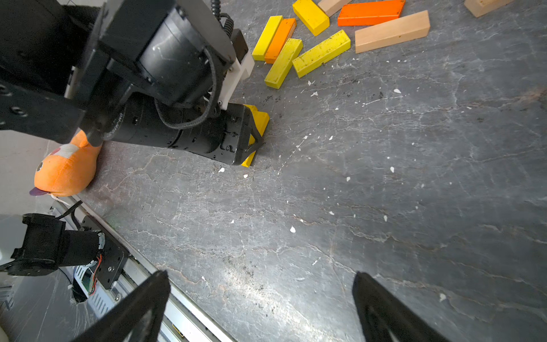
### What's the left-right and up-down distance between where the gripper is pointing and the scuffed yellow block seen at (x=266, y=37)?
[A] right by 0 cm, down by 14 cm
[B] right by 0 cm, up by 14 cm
[B]

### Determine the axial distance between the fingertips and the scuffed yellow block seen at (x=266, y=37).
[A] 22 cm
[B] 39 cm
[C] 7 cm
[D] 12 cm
[B]

